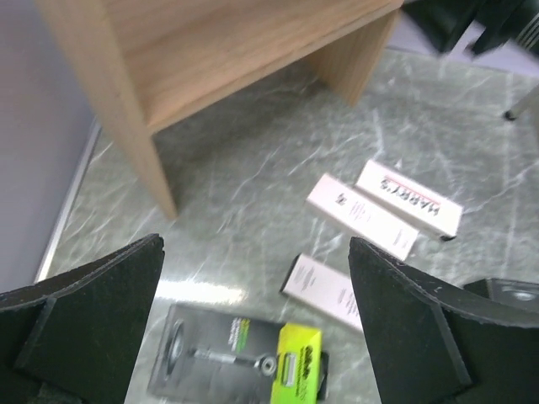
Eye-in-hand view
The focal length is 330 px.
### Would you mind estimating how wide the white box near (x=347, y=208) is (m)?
0.059 meters

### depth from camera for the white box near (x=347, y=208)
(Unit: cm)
48.8 centimeters

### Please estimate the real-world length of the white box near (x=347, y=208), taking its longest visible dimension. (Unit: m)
0.164 meters

